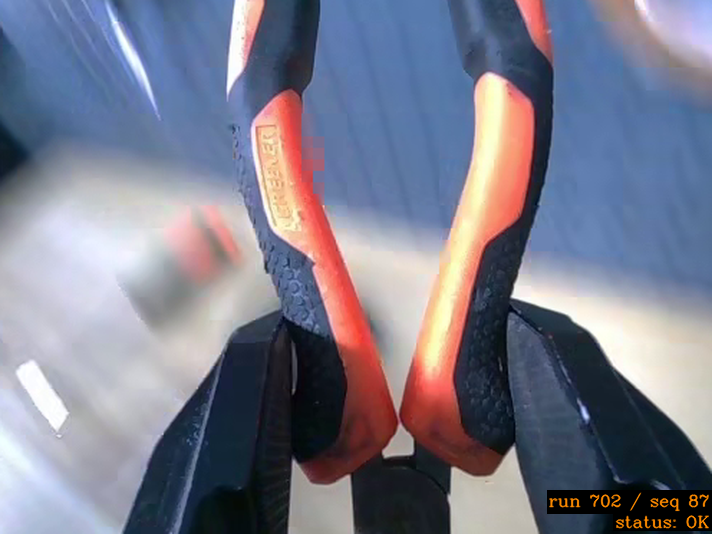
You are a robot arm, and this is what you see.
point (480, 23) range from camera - 0.09 m
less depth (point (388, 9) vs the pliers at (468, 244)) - The pliers at (468, 244)
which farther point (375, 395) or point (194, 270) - Point (194, 270)
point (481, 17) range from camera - 0.09 m
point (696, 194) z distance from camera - 0.24 m
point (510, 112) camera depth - 0.09 m
